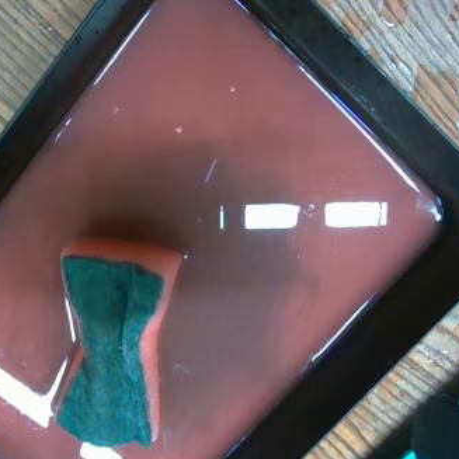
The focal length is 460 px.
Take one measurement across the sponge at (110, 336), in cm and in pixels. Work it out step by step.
Physical size ≈ 9.6 cm
Edge pixels: (96, 444), (123, 242)
Size in pixels = √((123 − 96)² + (444 − 242)²) = 204 px
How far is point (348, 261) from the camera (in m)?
0.226
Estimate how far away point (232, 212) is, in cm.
21.8
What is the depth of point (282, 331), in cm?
23.4
